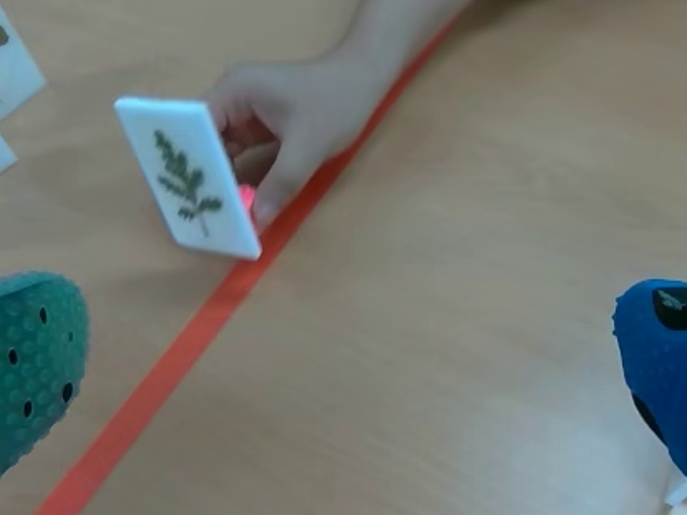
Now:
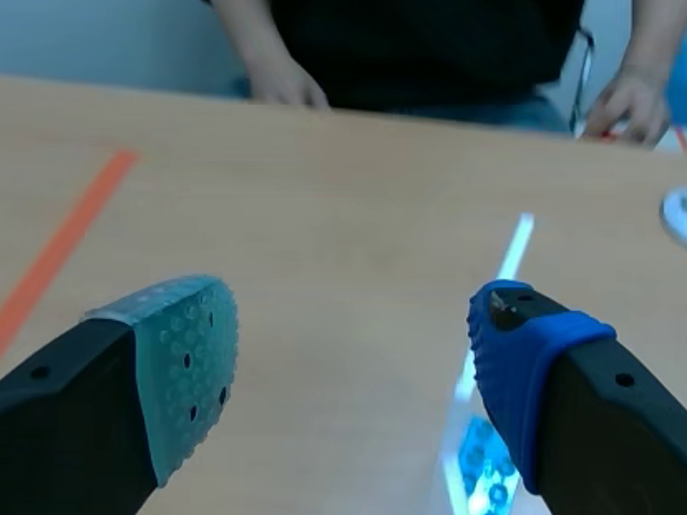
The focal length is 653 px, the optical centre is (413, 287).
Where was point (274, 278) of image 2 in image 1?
[603, 127]
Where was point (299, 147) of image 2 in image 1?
[639, 5]
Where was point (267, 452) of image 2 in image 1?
[583, 277]
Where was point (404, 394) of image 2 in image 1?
out of view
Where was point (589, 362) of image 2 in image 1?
on the gripper
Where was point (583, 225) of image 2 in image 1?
out of view
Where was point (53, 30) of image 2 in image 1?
out of view
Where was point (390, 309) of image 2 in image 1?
out of view
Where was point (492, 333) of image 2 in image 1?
on the gripper
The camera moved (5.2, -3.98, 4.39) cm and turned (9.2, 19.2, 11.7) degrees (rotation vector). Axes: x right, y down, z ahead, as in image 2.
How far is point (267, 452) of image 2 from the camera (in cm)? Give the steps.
Same point in image 1: (583, 277)
Lens distortion: small
Without the rotation = (583, 277) rotated by (-9.2, -19.2, -11.7) degrees = (367, 370)
Parallax in x = 367 - 267 = 100 px
Pixels from centre = 367 - 413 = -46 px
Depth = (focal length * move right - pixels from centre * move ahead) / parallax = (653 * 5.2 - (-46) * 4.39) / 100 = (3395.6 - (-201.94)) / 100 = 3597.54 / 100 = 36.0 cm
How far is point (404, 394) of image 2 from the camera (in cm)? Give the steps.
Same point in image 1: out of view, so can't triangulate
Estimated depth ≈ 39.2 cm
